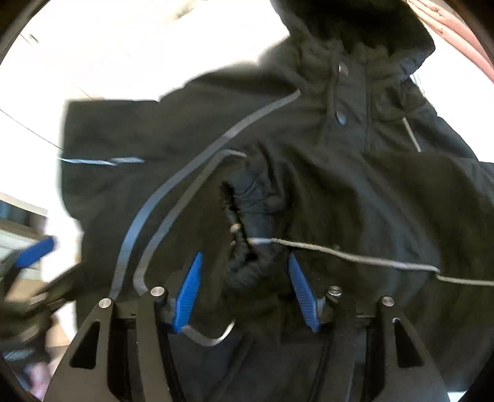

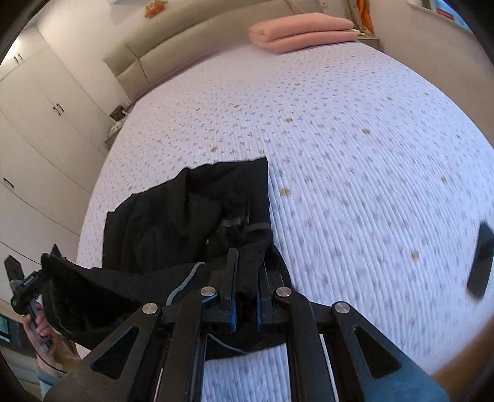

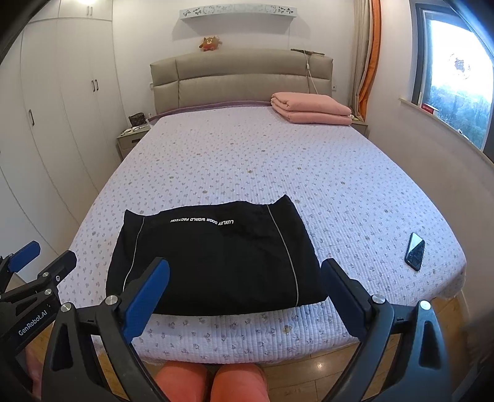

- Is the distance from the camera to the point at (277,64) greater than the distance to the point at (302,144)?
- yes
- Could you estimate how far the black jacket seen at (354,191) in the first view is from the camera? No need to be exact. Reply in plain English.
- It's roughly 6 inches from the lens.
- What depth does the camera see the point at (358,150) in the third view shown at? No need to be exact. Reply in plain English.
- Its depth is about 30 inches.
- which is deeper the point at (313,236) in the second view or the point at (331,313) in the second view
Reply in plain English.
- The point at (313,236) in the second view, it's more distant.
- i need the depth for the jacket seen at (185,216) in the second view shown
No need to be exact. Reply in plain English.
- About 13 inches from the camera.
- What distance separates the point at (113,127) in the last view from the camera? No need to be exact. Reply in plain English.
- Maybe 58 inches.
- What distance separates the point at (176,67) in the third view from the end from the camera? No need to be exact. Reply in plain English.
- Maybe 14 inches.
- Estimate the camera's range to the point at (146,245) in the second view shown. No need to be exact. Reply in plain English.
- That's 12 inches.
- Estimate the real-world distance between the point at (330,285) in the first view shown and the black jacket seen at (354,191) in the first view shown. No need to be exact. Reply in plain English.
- Straight line: 4 inches.
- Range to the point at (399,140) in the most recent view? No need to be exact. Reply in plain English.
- Approximately 59 inches.
